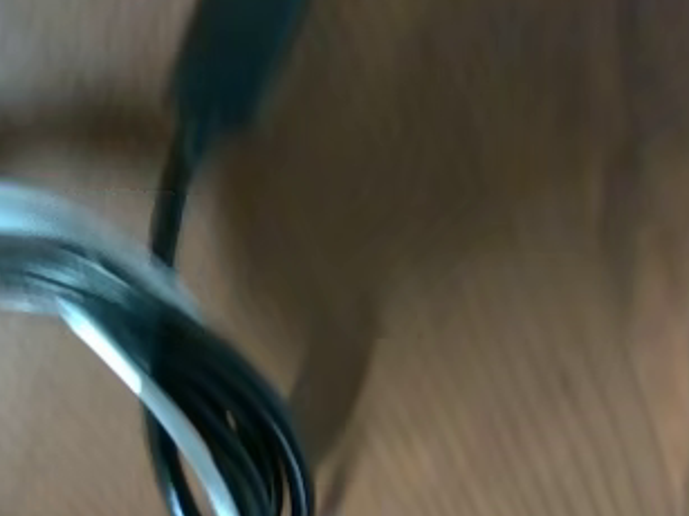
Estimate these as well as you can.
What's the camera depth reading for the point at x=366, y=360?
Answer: The point at x=366, y=360 sits about 15.9 centimeters away.
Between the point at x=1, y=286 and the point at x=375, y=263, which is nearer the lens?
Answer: Looks like the point at x=1, y=286.
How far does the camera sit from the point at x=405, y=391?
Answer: About 16.5 centimeters.
